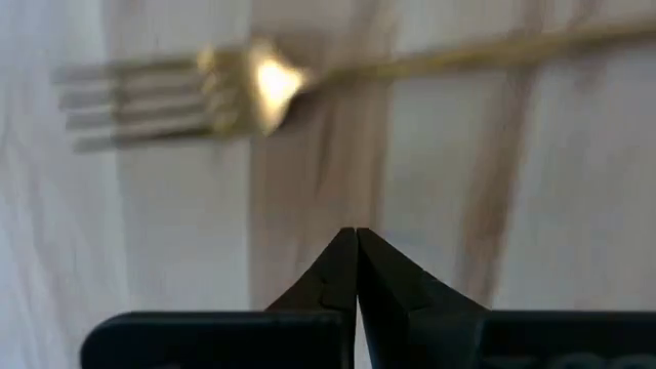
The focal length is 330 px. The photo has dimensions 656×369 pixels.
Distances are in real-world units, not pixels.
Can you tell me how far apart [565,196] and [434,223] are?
0.048 m

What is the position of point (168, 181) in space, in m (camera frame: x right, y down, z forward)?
(-0.064, -0.002, 0.131)

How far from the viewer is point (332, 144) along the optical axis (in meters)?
0.123

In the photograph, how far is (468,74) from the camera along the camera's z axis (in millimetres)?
113

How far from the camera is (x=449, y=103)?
0.381 feet

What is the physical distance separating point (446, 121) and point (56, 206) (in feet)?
0.524

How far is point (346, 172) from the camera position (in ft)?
0.411

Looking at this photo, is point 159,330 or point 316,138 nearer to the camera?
point 159,330

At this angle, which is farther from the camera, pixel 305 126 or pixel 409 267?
pixel 305 126

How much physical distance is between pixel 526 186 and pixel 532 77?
0.126 feet

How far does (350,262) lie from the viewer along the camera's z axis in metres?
0.079

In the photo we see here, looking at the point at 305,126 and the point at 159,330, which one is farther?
the point at 305,126

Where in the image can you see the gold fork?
(256,83)

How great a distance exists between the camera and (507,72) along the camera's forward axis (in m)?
0.112

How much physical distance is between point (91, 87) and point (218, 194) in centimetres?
6.1

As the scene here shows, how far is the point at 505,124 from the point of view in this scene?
116 millimetres

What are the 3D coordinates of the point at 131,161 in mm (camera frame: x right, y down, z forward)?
(-78, -10, 130)

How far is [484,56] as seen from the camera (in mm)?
111
